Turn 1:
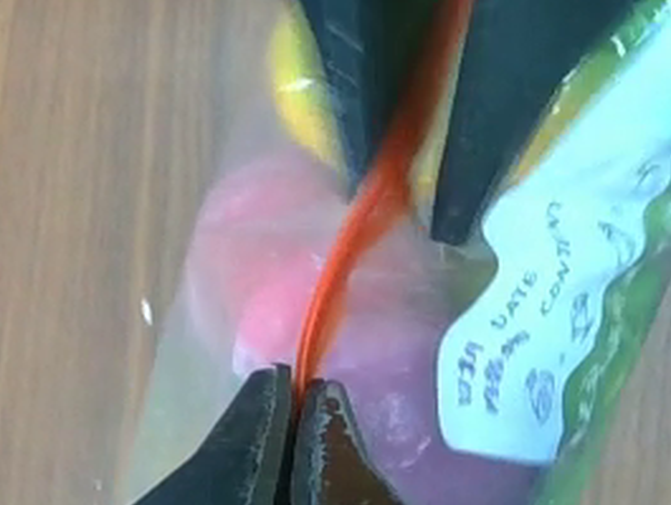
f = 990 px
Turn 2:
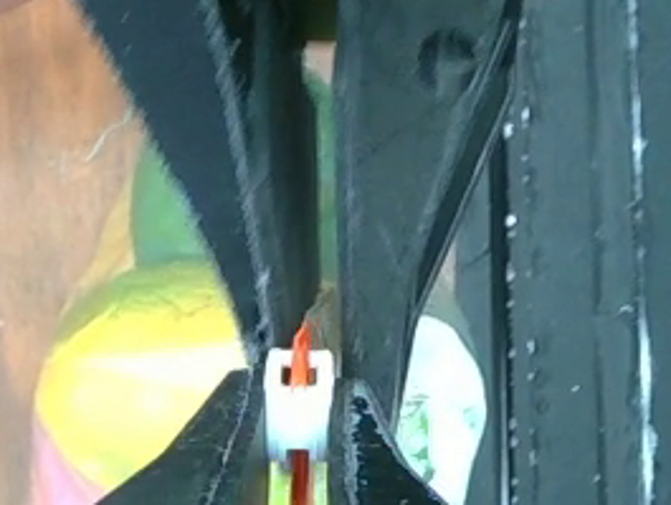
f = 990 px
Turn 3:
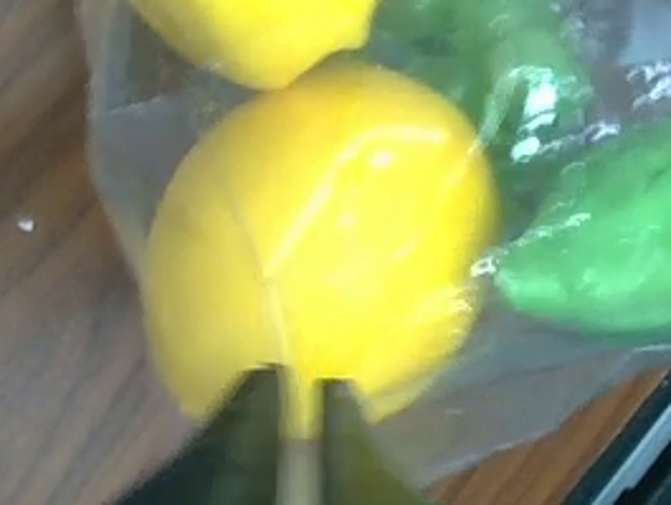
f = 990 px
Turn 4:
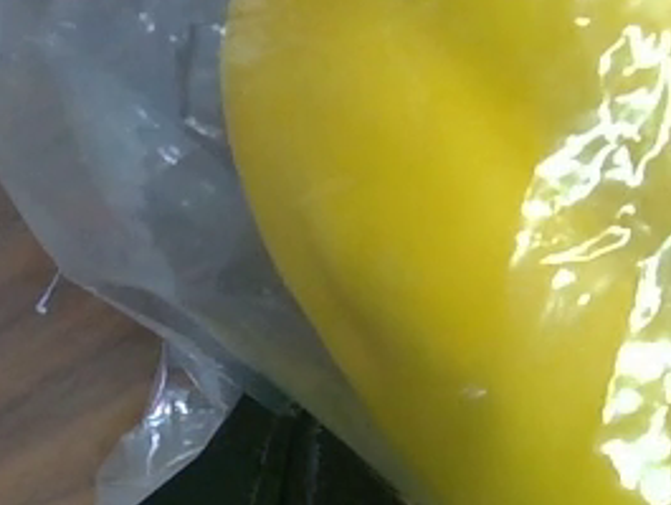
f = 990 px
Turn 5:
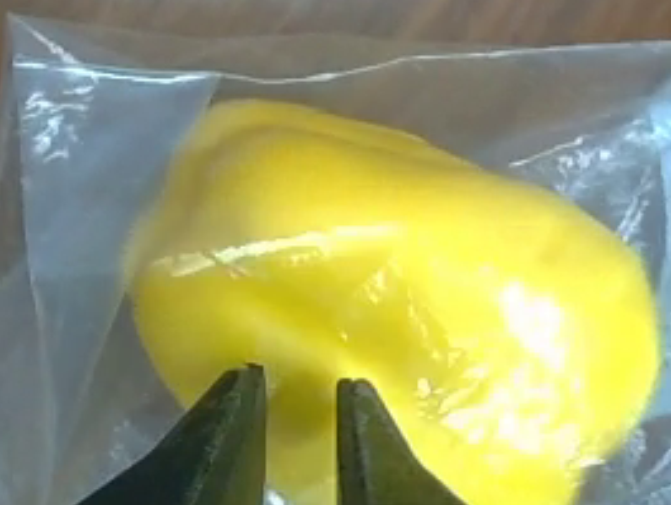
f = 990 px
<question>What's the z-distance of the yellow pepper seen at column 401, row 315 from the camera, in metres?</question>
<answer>0.160 m.</answer>
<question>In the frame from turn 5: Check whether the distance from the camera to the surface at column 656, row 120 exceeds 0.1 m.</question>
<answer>Yes.</answer>
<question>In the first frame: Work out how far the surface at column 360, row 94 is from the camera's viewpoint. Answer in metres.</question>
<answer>0.133 m.</answer>
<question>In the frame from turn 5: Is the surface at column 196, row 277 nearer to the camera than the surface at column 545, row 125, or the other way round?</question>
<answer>The surface at column 196, row 277.</answer>
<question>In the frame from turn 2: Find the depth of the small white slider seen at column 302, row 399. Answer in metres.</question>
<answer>0.137 m.</answer>
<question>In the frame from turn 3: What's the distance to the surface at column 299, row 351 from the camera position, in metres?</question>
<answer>0.164 m.</answer>
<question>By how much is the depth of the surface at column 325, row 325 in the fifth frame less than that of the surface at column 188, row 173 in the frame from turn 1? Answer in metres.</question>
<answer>0.240 m.</answer>
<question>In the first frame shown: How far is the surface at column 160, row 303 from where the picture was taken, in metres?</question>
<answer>0.401 m.</answer>
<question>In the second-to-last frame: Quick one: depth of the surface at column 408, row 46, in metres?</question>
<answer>0.083 m.</answer>
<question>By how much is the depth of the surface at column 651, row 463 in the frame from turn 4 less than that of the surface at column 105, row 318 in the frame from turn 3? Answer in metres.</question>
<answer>0.178 m.</answer>
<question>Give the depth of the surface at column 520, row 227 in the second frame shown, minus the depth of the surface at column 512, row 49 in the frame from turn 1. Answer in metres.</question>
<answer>0.343 m.</answer>
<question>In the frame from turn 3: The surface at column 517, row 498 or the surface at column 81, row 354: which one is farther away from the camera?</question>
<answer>The surface at column 517, row 498.</answer>
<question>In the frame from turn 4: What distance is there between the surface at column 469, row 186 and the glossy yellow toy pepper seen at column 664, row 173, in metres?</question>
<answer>0.016 m.</answer>
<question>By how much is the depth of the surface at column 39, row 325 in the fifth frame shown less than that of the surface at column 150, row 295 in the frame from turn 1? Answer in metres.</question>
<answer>0.206 m.</answer>
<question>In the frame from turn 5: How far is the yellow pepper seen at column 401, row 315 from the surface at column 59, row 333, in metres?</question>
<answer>0.073 m.</answer>
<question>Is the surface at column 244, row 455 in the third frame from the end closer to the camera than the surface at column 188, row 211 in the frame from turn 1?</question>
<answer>Yes.</answer>
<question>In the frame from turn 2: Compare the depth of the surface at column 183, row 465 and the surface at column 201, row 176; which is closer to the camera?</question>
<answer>The surface at column 183, row 465.</answer>
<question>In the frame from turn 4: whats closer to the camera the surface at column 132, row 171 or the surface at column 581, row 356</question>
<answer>The surface at column 581, row 356.</answer>
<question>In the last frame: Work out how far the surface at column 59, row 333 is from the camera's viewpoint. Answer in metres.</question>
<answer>0.195 m.</answer>
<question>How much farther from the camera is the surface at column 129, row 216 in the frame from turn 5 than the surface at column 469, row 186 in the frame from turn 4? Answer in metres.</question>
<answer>0.109 m.</answer>
